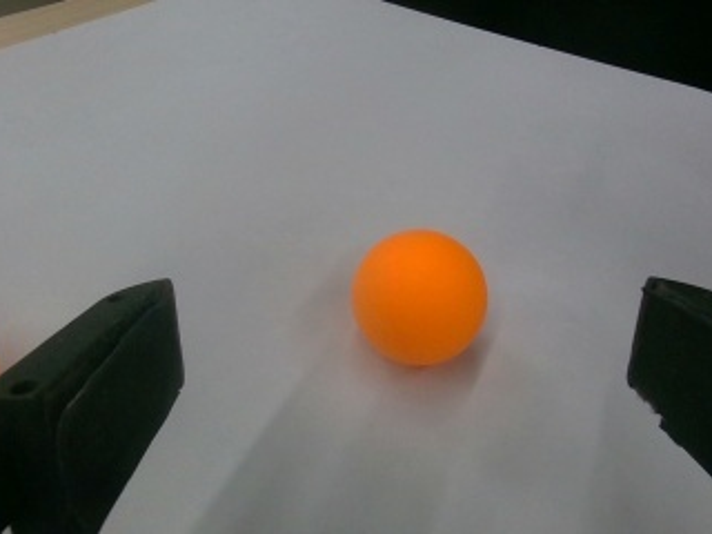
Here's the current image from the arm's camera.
How far back from the lens is point (270, 446)? (Unit: millimeters) Answer: 132 millimetres.
please estimate depth for point (510, 196)
(Unit: millimeters) Answer: 218 millimetres.
What's the depth of point (617, 134) in this frame? (Unit: millimeters) Answer: 263 millimetres.
Which one is more distant from the lens: point (452, 277) or point (432, 161)? Answer: Point (432, 161).
Range to point (288, 308)? (Unit: millimeters) Answer: 165 millimetres.
